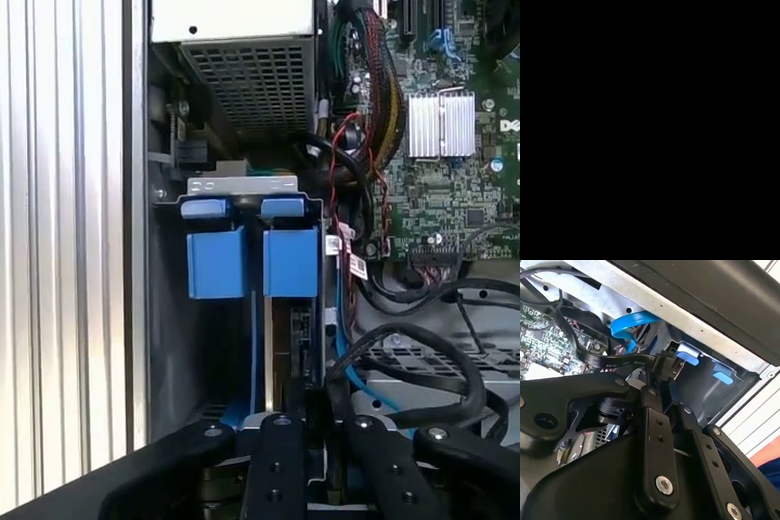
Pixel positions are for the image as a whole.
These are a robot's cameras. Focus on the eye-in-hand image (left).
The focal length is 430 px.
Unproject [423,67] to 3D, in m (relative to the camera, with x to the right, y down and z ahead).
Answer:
(0.114, -0.135, 0.295)

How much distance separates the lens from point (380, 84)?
22.9 cm

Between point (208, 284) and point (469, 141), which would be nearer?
point (208, 284)

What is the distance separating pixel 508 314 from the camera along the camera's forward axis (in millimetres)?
297

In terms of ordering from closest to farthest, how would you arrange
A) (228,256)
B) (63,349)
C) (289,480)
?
(289,480) < (228,256) < (63,349)

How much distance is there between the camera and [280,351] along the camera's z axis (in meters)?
0.174

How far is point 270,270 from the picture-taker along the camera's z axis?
169mm

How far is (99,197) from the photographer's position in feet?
1.136

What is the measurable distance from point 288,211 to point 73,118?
262mm

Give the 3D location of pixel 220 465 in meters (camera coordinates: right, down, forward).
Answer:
(-0.009, 0.046, 0.096)

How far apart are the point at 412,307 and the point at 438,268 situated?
33 mm

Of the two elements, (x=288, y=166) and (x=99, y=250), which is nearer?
(x=288, y=166)

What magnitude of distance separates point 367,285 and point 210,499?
22.7 cm

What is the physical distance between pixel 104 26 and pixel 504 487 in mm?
395

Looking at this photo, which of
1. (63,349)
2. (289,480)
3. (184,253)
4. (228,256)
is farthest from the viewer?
(63,349)

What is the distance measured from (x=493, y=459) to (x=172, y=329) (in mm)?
142

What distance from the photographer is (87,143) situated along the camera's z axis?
348 mm

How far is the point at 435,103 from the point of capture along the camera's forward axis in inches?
11.40

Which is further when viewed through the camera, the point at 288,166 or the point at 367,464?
the point at 288,166

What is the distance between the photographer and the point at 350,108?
0.296m

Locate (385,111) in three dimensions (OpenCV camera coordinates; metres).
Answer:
(0.068, -0.081, 0.231)

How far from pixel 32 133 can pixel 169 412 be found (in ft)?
0.900

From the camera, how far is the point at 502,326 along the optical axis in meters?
0.298
